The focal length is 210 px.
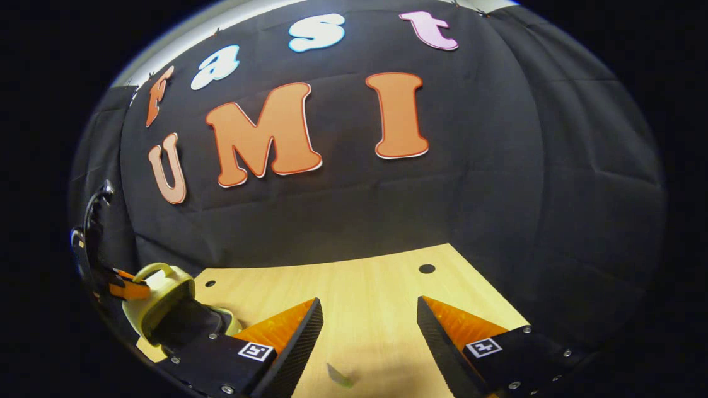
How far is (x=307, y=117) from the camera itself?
518mm

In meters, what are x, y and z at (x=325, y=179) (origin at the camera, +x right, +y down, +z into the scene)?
(-0.083, -0.065, 0.590)

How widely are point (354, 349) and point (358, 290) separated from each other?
0.722 feet

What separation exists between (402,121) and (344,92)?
19.0 cm

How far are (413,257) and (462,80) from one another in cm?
71.5

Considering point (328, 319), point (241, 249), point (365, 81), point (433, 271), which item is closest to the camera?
point (328, 319)

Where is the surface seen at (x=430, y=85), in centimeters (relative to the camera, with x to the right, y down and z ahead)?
(22.6, -39.8, 49.7)

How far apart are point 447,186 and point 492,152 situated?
0.22 m

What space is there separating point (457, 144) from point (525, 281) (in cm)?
68.3

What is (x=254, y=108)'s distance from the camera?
0.49 metres

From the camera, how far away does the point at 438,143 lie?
561 mm

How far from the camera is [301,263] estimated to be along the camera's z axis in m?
0.71

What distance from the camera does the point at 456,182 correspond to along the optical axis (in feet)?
1.99

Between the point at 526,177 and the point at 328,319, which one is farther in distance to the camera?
the point at 526,177

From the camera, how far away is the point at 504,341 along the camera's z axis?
0.05 m

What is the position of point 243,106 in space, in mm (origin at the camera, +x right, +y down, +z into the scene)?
(-337, -325, 487)

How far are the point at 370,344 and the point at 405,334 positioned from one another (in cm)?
8.0

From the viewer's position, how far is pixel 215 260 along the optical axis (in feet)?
2.27

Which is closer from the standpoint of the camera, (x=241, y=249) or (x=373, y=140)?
(x=373, y=140)

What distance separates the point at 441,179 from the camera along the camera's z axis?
60.4 cm

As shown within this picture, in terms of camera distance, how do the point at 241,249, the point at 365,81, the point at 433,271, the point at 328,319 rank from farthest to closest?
the point at 241,249
the point at 433,271
the point at 365,81
the point at 328,319

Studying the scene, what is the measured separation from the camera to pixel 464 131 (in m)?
0.55
